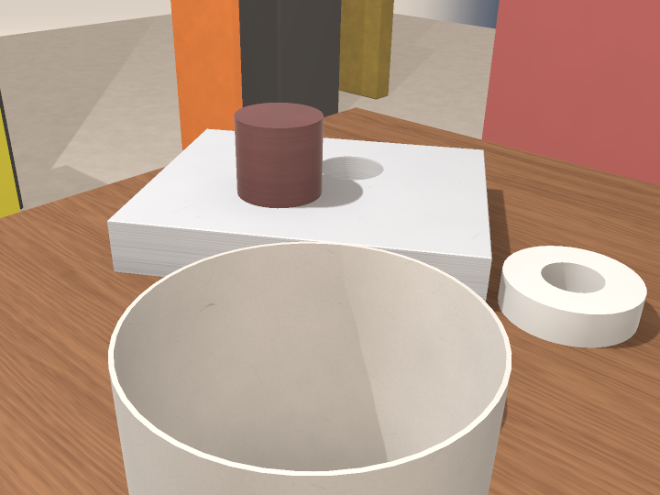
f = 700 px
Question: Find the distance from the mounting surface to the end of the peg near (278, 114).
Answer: Roughly 4.7 centimetres

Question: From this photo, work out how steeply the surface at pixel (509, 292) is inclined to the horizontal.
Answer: Roughly 90°

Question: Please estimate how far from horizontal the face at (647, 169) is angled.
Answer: Roughly 90°

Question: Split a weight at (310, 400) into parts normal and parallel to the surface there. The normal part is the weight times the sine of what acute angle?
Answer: Roughly 1°

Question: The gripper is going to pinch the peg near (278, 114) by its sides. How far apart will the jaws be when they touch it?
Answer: Roughly 5.1 centimetres

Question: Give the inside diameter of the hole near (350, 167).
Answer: Roughly 4.3 centimetres

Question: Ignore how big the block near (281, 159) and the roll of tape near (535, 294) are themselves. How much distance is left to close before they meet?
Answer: Roughly 0.7 centimetres

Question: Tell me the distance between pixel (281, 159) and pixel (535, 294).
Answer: Roughly 15.2 centimetres

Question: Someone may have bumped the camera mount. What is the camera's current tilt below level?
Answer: Roughly 27°

